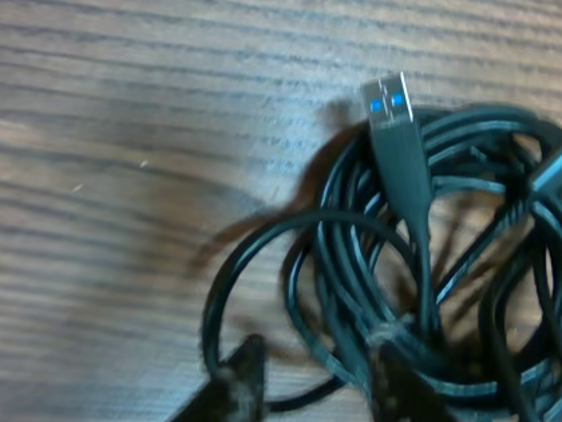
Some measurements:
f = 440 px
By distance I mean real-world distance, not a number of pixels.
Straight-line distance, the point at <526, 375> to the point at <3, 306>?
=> The distance separating the point at <526, 375> and the point at <3, 306> is roughly 157 millimetres.
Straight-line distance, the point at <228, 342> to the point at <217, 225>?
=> The distance separating the point at <228, 342> and the point at <217, 225> is roughly 38 millimetres.
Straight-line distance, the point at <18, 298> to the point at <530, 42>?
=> The distance separating the point at <18, 298> and the point at <530, 42> is roughly 191 millimetres.
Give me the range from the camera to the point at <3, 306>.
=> The point at <3, 306> lies at roughly 133 millimetres from the camera.
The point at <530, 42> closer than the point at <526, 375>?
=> No
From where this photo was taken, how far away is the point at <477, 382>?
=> The point at <477, 382> sits 128 millimetres from the camera.
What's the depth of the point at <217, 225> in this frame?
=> The point at <217, 225> appears at a camera distance of 140 millimetres.
